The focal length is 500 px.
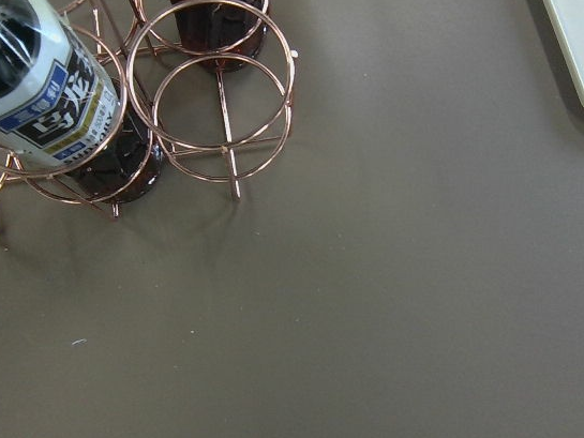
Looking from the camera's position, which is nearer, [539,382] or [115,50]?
[539,382]

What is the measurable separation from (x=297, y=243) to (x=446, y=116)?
15.1 cm

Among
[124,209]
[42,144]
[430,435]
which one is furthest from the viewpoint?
[124,209]

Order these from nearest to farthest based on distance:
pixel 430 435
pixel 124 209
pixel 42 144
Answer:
pixel 42 144 < pixel 430 435 < pixel 124 209

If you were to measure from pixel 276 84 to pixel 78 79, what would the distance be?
0.634ft

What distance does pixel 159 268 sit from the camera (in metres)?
0.351

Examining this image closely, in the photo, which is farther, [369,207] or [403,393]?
[369,207]

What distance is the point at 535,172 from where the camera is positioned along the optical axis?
377mm

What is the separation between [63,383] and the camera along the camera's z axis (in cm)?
33.2

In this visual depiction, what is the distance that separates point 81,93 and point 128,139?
70 mm

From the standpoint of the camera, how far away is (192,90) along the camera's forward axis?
14.91 inches

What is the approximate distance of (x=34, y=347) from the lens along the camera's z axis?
33.6 centimetres

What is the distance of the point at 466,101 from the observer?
1.269ft

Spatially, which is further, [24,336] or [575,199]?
[575,199]

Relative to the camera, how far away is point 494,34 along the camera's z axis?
0.400 meters

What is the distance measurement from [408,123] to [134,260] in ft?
0.745

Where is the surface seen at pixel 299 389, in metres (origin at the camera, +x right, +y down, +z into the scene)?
(0.005, 0.115, 0.338)

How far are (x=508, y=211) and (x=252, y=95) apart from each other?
0.209m

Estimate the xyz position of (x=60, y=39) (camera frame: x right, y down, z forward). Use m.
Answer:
(-0.091, -0.071, 0.192)

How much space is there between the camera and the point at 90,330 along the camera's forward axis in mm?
340

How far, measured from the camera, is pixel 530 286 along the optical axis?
360 millimetres

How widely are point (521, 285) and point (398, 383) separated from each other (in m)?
0.113

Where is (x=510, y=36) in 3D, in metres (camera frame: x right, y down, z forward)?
(0.174, -0.145, 0.400)
